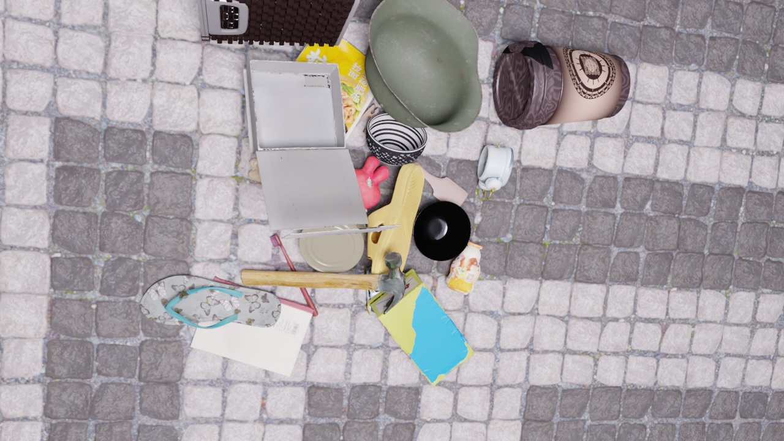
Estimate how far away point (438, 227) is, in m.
1.144
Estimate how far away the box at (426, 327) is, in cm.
116.3
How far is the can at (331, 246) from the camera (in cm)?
110.0
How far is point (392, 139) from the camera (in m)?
1.077
